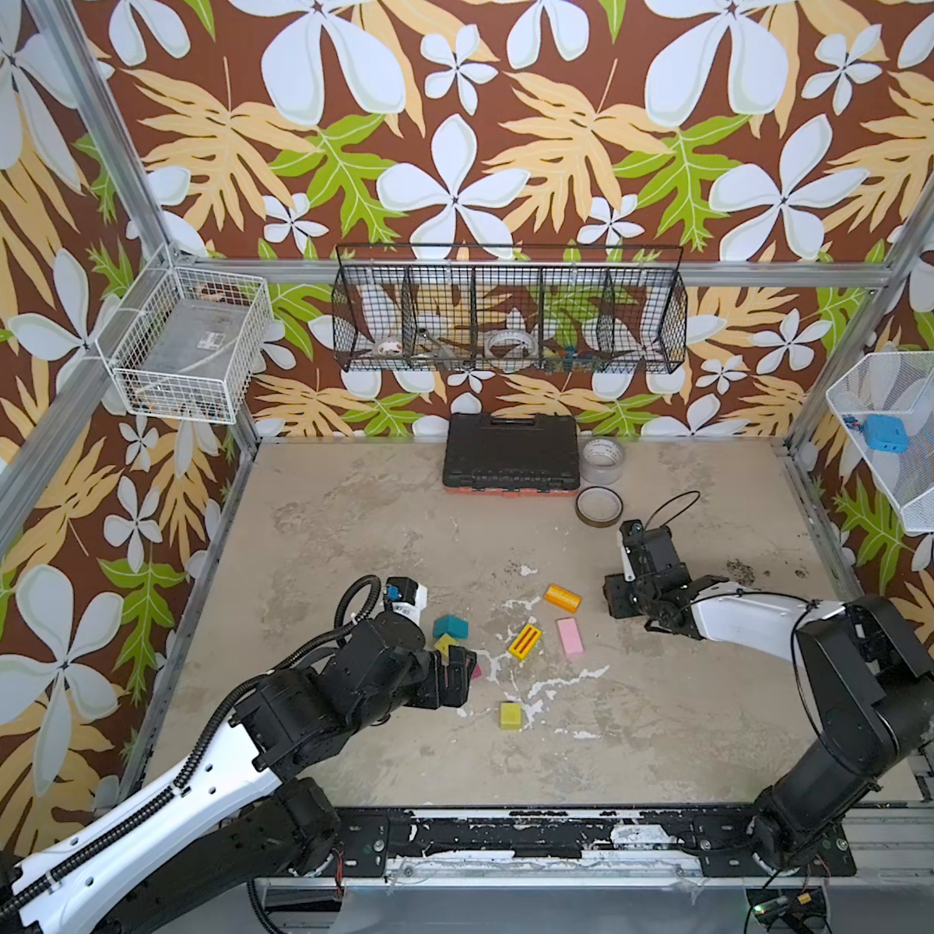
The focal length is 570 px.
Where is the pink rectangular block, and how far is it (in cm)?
(572, 644), 93.5 cm
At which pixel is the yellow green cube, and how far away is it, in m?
(511, 718), 0.835 m
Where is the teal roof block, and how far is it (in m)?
(458, 628), 0.954 m
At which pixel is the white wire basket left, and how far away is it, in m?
(186, 342), 0.874 m
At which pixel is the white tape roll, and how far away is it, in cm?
(510, 345), 100.8 cm
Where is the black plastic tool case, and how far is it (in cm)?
(484, 455), 115.2 cm
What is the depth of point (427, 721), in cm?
85.1
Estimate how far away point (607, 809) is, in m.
0.791
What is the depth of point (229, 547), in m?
1.066
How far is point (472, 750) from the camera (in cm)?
83.9
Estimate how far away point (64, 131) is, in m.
0.721
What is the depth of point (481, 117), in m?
0.786
